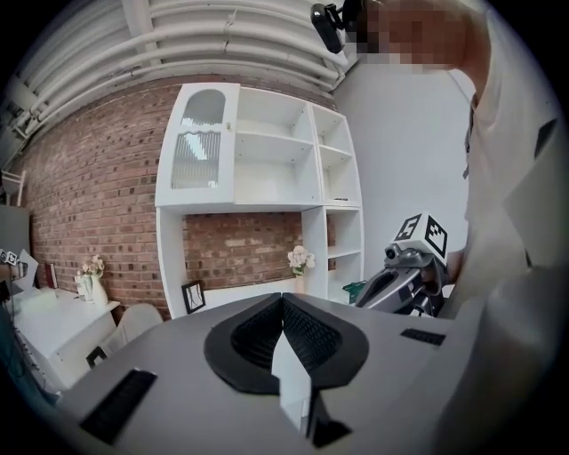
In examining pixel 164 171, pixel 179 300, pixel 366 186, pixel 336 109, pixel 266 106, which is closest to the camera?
pixel 164 171

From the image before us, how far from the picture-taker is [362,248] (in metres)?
0.72

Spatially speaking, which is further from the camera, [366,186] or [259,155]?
[366,186]

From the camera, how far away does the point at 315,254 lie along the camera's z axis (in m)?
0.71

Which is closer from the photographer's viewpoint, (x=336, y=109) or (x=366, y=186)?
(x=366, y=186)

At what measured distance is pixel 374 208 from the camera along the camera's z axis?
946 millimetres

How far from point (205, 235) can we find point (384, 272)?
80.8 centimetres

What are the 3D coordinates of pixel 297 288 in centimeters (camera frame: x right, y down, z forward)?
(8.6, 35.2, 73.5)

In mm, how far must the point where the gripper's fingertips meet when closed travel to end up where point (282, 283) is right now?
725

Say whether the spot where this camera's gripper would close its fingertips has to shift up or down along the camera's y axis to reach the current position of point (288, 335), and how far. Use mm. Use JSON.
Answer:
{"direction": "down", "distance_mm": 32}

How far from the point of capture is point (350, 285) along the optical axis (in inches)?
25.15

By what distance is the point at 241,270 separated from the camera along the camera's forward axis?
0.78 m

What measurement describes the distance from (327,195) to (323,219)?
0.37m

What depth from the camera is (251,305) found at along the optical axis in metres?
0.08

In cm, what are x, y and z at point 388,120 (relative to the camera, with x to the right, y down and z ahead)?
(79.7, -81.5, 69.0)

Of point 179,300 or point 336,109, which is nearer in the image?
point 179,300

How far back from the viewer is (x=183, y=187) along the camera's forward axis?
0.41 meters

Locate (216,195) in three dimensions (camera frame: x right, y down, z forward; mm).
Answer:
(-236, -114, 444)

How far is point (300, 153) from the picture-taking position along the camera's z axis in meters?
0.70

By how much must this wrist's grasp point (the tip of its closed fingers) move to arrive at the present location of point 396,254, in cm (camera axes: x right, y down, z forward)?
(18.9, -0.7, 7.8)

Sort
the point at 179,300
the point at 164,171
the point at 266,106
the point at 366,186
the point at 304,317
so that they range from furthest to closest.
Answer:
1. the point at 366,186
2. the point at 266,106
3. the point at 179,300
4. the point at 164,171
5. the point at 304,317

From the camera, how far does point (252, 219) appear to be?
804 millimetres

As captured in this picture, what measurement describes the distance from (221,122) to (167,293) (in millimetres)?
718

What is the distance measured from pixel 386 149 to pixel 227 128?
107.3 cm

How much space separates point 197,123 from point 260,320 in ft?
2.24

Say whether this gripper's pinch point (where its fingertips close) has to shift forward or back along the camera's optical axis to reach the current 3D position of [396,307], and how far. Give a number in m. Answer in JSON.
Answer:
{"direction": "forward", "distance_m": 0.019}

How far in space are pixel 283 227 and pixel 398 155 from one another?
0.97 m
